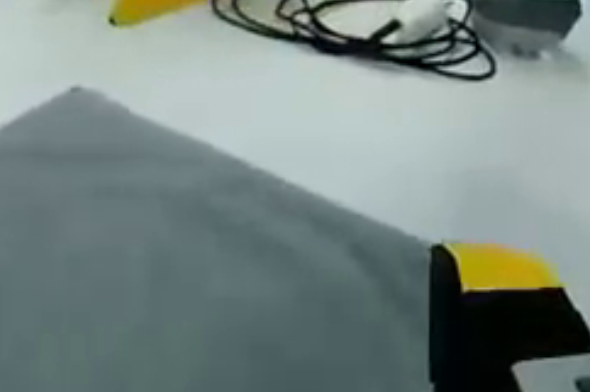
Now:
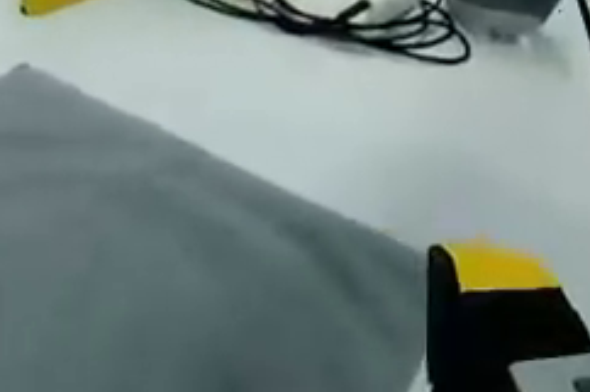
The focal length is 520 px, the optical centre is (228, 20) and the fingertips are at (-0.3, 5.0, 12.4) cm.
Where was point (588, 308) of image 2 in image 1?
out of view
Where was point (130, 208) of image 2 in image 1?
[186, 223]
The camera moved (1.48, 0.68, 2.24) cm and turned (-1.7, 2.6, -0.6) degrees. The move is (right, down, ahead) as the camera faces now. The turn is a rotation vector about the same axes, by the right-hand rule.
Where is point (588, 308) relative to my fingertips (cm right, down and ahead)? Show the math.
Same point in image 1: out of view, so can't triangulate
Depth ≈ 18.7 cm
Right of the camera ≈ 18.6 cm
Down from the camera ≈ 14.8 cm
From the fingertips = (right, down, depth) − fingertips = (18.6, 14.8, 18.7) − (-0.3, 5.0, 12.4) = (18.9, 9.8, 6.3) cm
Is that point where the fingertips would close? no
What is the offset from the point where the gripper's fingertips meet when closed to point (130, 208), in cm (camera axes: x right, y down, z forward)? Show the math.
Same point in image 1: (186, 223)
Lens distortion: too large to triangulate
Depth ≈ 26.5 cm
Right of the camera ≈ -5.3 cm
Down from the camera ≈ 10.1 cm
From the fingertips = (right, down, depth) − fingertips = (-5.3, 10.1, 26.5) − (-0.3, 5.0, 12.4) = (-5.0, 5.1, 14.1) cm
Is that point where the fingertips would close? no
